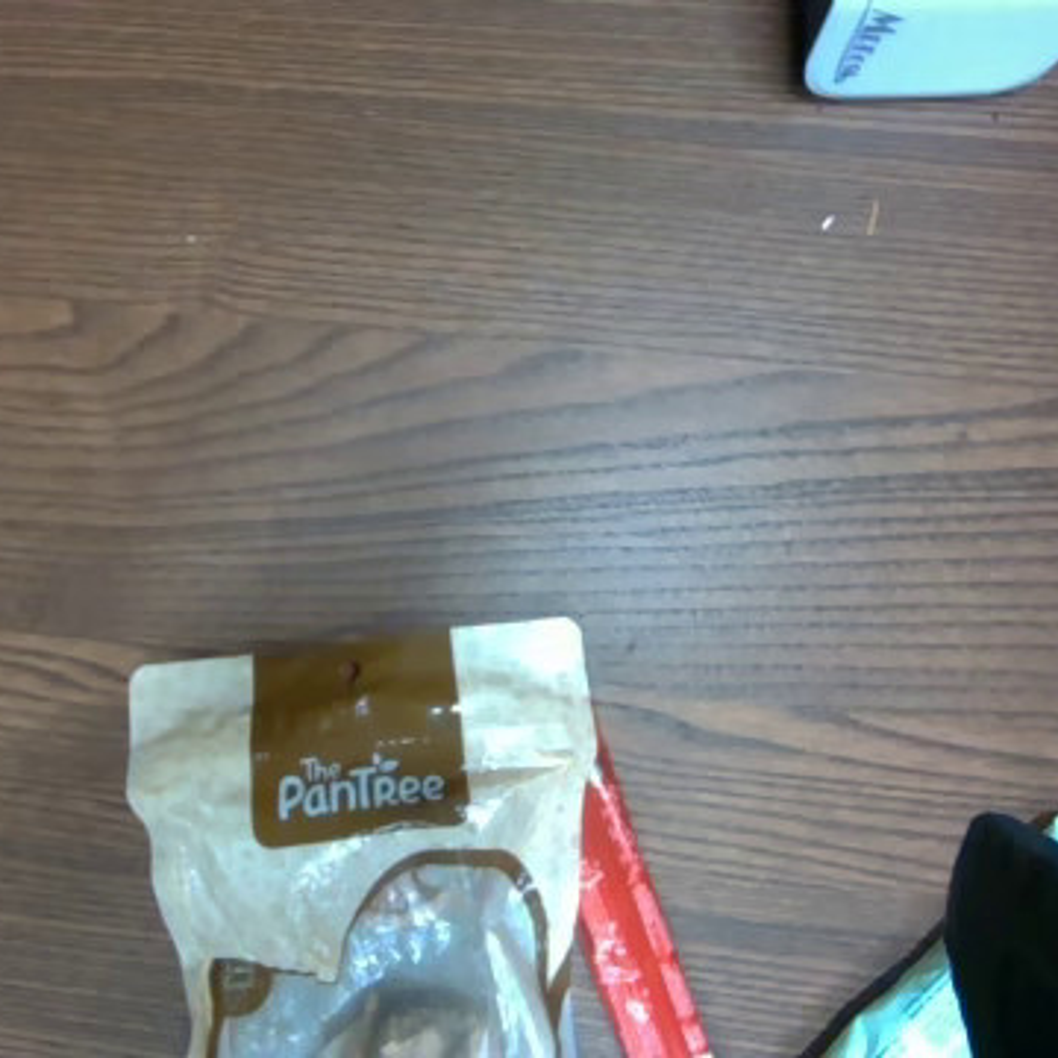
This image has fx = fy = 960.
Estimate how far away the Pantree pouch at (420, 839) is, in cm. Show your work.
Physical span ≈ 14.2 cm
Edge pixels: (151, 839), (577, 839)
Span in pixels = 577 - 151 = 426 px
Depth = focal length · physical span / span in pixels = 960 · 14.2 / 426 = 32.0 cm
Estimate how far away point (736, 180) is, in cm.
35.0
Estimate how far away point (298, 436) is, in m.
0.34
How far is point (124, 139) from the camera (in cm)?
35.8
